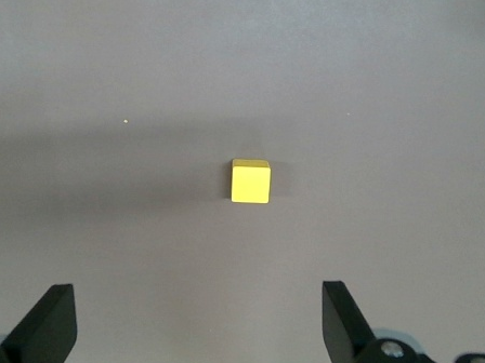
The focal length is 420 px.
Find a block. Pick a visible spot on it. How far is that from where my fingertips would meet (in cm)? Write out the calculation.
Where the fingertips would meet: at (199, 290), depth ≈ 16.4 cm
Block: at (250, 182), depth ≈ 54.8 cm
Forward = object depth − fingertip depth = 54.8 − 16.4 = 38.4 cm
Right of the fingertips ≈ 4.2 cm
Down from the fingertips ≈ -0.2 cm
Total distance = √(forward² + right² + down²) = √(38.4² + 4.2² + (-0.2)²) = 38.6 cm
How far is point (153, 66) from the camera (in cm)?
56.9
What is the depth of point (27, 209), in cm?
60.9
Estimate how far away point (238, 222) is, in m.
0.609
